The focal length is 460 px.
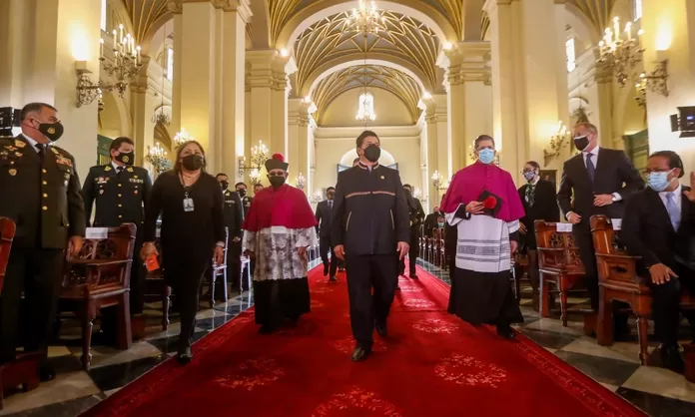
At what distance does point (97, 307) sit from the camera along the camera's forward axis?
362 centimetres

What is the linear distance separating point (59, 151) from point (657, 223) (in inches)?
177

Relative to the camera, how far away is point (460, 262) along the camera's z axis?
4.29m

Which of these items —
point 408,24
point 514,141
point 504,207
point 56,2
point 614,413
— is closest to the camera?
point 614,413

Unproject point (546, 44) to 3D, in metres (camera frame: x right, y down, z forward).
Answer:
(4.43, -3.65, 10.13)

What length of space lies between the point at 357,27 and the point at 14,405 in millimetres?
22191

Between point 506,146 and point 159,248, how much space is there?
8.28 metres

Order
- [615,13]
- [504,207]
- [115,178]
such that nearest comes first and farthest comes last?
[504,207]
[115,178]
[615,13]

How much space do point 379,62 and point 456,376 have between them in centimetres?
2526

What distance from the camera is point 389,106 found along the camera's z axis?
3406cm

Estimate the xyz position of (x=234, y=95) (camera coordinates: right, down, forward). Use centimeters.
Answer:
(-286, -286, 1149)

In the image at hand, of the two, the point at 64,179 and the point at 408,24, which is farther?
the point at 408,24

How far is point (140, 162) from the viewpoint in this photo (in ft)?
58.1

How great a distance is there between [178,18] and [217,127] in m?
2.83

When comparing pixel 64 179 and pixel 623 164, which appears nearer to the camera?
pixel 64 179

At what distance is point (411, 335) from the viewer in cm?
443

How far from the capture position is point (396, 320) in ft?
17.0

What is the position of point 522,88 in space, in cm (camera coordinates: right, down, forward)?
(404, -277, 1050)

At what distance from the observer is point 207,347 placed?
4.05m

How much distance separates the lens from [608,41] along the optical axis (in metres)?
7.66

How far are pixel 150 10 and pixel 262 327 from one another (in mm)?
17227

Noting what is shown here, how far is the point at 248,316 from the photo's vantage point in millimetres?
5559

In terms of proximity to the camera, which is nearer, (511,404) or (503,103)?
(511,404)
